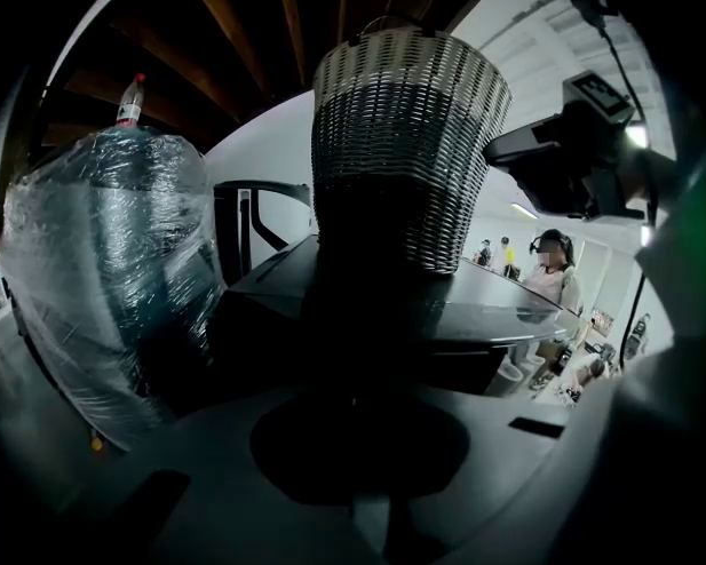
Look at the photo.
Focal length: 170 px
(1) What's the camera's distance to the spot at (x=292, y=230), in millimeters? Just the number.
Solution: 1011
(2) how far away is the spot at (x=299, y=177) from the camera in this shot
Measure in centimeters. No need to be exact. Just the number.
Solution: 132
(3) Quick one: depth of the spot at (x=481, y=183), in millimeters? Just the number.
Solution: 269
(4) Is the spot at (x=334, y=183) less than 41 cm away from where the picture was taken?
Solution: Yes.
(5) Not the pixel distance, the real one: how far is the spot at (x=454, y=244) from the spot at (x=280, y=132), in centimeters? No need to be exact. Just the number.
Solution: 164
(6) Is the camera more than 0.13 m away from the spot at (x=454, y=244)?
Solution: Yes.
